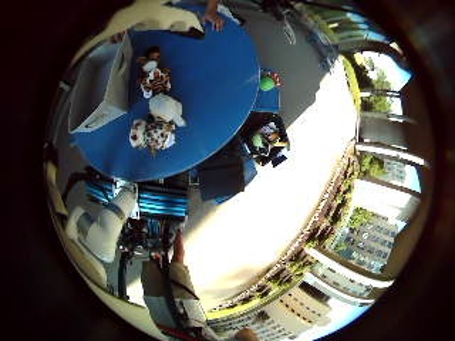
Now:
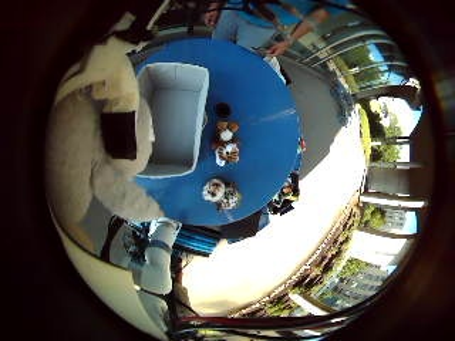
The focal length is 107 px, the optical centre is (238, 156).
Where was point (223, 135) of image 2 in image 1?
[147, 67]
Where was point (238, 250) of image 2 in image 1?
[239, 213]
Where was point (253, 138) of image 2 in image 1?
[190, 64]
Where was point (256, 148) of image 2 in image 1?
[196, 73]
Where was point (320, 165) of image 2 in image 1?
[308, 111]
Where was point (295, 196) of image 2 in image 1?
[283, 142]
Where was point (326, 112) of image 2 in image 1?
[305, 57]
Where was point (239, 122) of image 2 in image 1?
[170, 55]
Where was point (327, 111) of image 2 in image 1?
[306, 56]
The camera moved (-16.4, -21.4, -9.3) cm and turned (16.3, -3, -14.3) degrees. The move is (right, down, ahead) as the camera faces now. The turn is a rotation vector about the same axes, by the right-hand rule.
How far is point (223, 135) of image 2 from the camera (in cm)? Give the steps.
Same point in image 1: (147, 67)
Lens distortion: too large to triangulate
Depth by eye ≈ 40.1 cm
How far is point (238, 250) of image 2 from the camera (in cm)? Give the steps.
Same point in image 1: (239, 213)
Lens distortion: too large to triangulate
Depth by eye ≈ 126.7 cm
